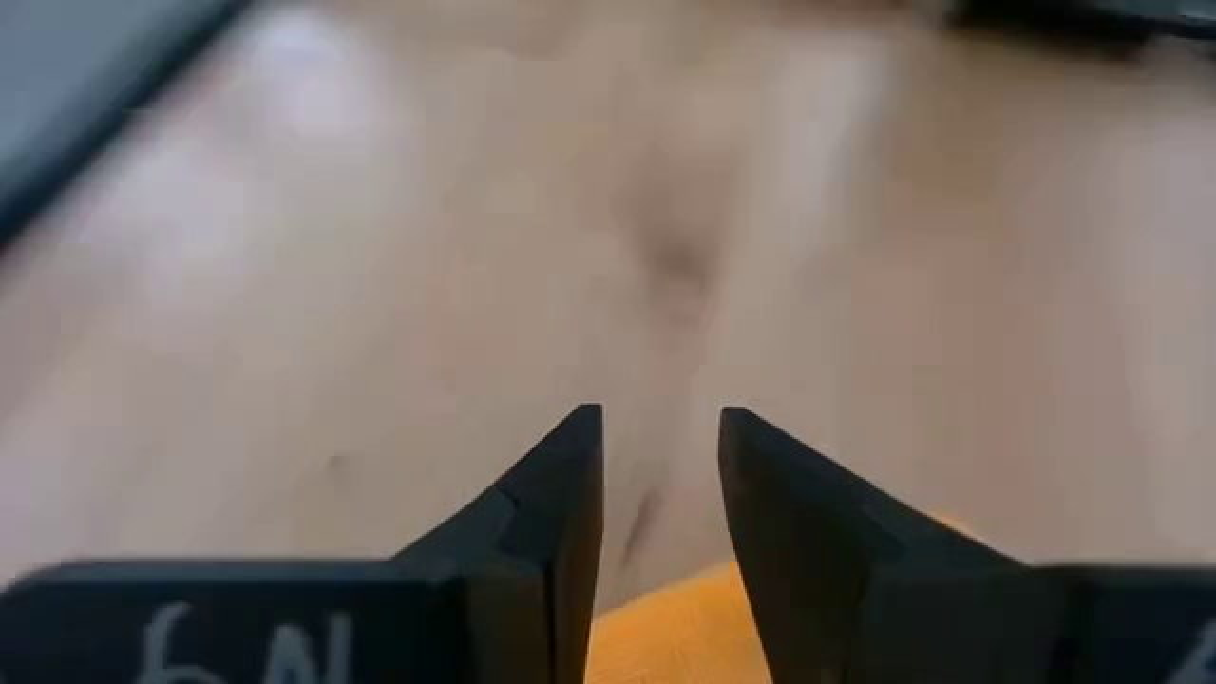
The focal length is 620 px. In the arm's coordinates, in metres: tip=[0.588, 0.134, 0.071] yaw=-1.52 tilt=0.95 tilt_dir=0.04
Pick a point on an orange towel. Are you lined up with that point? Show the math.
Orange towel: at (664, 627)
Going straight down, the gripper lands at: (643, 549)
Gap right in the image ~ 0.004 m
Gap up in the image ~ -0.021 m
Image right, in the arm's axes = (cos(yaw), sin(yaw)) = (cos(-1.52), sin(-1.52)) = (0.051, -0.999)
Image up, in the arm's axes = (-sin(yaw), cos(yaw)) = (0.999, 0.051)
Move = gap right * image right + gap up * image up = 0.004 * (0.051, -0.999) + (-0.021) * (0.999, 0.051) = (-0.021, -0.005) m
Goal = tip + move = (0.588, 0.134) + (-0.021, -0.005) = (0.567, 0.129) m
Length of the move = sqrt((-0.021)**2 + (-0.005)**2) = 0.022 m
Lined up (within 0.02 m)? 0.022 >= 0.02, so no
